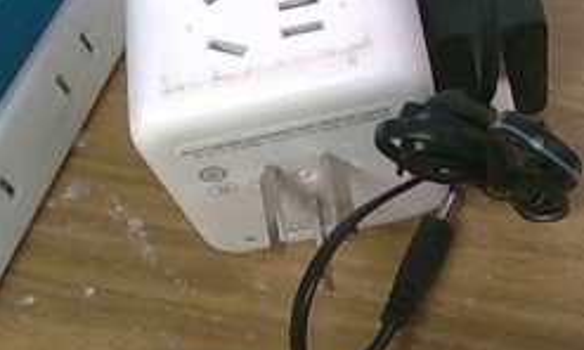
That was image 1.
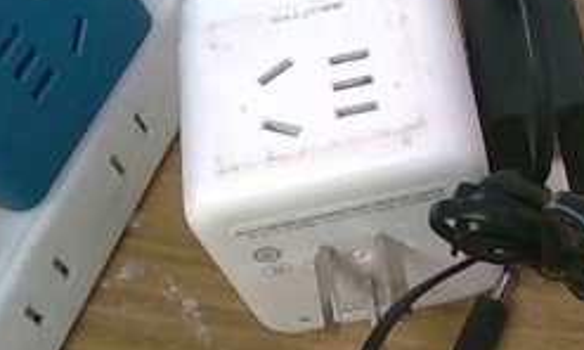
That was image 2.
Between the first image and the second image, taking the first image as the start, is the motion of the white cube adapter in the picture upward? no
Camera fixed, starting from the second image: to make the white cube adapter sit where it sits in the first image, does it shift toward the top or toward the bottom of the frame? toward the top
